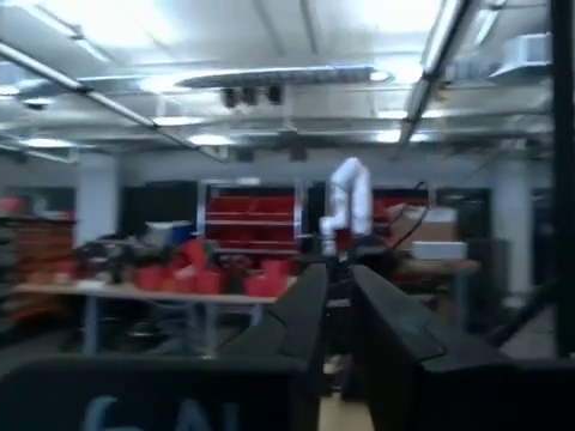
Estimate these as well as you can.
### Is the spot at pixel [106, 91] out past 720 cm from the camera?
No

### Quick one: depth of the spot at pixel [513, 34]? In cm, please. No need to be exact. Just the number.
288

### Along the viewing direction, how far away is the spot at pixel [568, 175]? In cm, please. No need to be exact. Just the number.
67

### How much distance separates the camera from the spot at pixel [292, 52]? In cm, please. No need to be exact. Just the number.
331

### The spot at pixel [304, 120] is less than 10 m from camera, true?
Yes

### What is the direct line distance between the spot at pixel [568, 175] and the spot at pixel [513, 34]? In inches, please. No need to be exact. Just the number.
112

